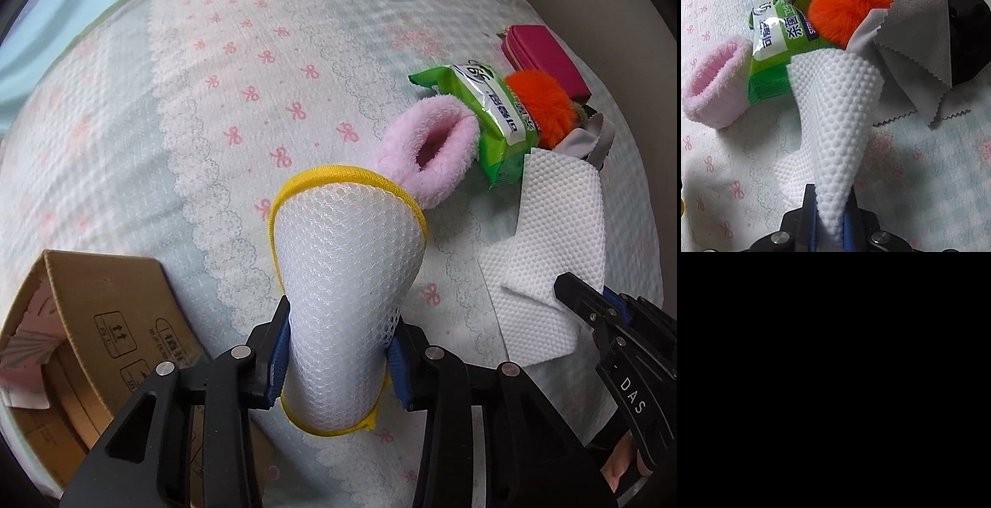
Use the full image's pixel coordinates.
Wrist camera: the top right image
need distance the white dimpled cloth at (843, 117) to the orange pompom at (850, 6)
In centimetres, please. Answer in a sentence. As the crow flies, the white dimpled cloth at (843, 117) to the orange pompom at (850, 6) is 8.3 centimetres.
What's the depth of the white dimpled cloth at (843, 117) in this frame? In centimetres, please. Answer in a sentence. The distance between the lens and the white dimpled cloth at (843, 117) is 10.5 centimetres.
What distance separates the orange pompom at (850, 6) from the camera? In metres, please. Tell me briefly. The depth of the orange pompom at (850, 6) is 0.140 metres.
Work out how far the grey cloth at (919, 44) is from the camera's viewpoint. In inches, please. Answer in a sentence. From the viewpoint of this photo, the grey cloth at (919, 44) is 5.0 inches away.
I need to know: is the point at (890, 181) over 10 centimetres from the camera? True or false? True.
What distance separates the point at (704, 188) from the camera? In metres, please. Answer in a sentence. The camera is separated from the point at (704, 188) by 0.185 metres.
